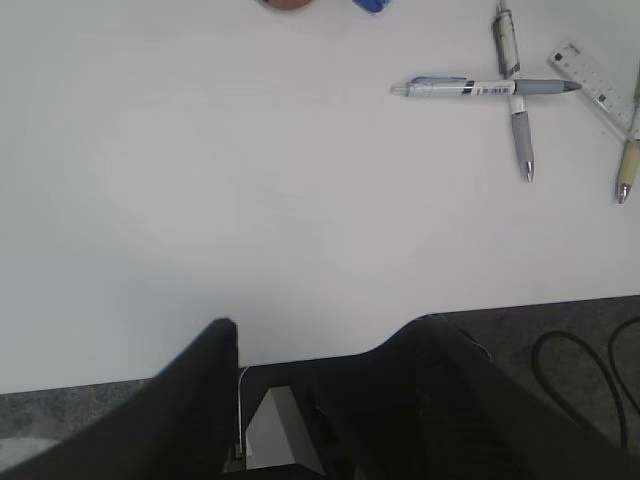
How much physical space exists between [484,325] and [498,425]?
1293mm

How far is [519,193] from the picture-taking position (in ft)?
1.30

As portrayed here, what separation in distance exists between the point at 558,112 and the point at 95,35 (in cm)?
35.7

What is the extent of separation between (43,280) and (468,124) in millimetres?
324

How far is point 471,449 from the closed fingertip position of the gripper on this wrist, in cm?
4.3

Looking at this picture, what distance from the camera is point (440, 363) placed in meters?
0.10

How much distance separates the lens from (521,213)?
1.301 ft

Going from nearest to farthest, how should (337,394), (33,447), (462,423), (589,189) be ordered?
(462,423) → (589,189) → (337,394) → (33,447)

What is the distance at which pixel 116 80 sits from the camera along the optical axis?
0.33m

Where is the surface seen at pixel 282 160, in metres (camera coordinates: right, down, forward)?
(-0.028, -0.046, 0.354)

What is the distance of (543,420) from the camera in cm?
7.6

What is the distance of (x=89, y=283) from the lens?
1.054ft

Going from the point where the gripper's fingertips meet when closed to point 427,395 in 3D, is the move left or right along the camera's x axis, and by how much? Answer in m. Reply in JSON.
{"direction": "right", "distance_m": 0.021}

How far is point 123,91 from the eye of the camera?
1.090 feet

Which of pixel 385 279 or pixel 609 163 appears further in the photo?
pixel 609 163

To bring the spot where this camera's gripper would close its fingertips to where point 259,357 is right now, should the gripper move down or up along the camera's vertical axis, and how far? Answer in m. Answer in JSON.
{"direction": "down", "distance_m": 0.061}

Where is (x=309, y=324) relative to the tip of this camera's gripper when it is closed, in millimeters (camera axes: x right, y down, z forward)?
(-10, 40, 232)

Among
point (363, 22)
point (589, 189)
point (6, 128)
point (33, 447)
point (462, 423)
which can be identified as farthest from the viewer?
point (33, 447)

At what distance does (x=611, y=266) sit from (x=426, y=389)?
0.37m

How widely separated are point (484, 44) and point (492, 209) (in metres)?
0.13

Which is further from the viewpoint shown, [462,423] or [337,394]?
[337,394]

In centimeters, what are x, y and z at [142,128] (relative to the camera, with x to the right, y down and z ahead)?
(-12.0, -6.4, 33.4)

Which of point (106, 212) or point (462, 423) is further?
point (106, 212)

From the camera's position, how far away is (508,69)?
395 mm

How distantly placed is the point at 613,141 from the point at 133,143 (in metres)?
0.38

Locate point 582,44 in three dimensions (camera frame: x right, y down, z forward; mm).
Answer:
(221, -152, 420)

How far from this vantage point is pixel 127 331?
1.065 feet
